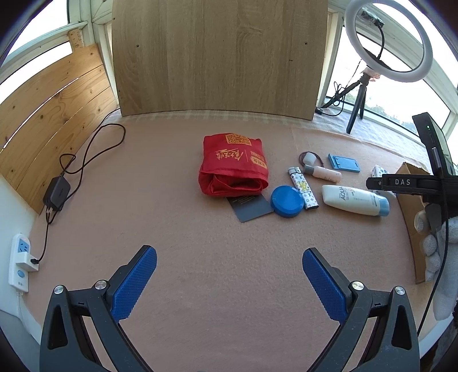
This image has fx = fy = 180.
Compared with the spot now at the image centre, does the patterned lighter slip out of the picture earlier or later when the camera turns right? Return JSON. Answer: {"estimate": "later"}
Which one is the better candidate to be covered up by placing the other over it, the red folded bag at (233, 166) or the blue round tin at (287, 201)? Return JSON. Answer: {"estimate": "the blue round tin"}
